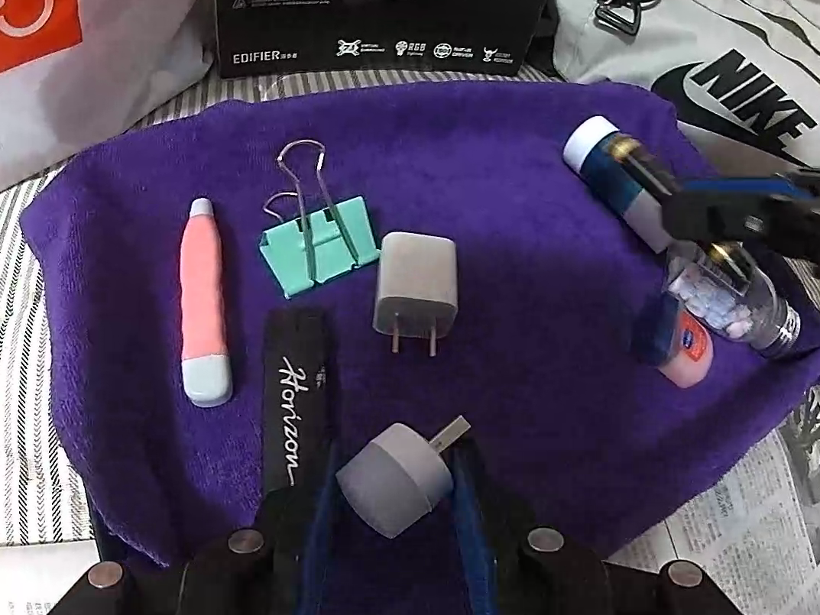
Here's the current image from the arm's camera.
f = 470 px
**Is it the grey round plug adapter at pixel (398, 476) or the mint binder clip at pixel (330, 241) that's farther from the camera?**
The mint binder clip.

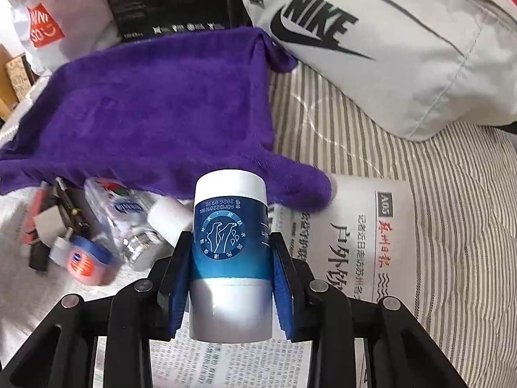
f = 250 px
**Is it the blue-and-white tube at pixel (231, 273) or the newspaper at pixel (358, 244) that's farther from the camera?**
The newspaper.

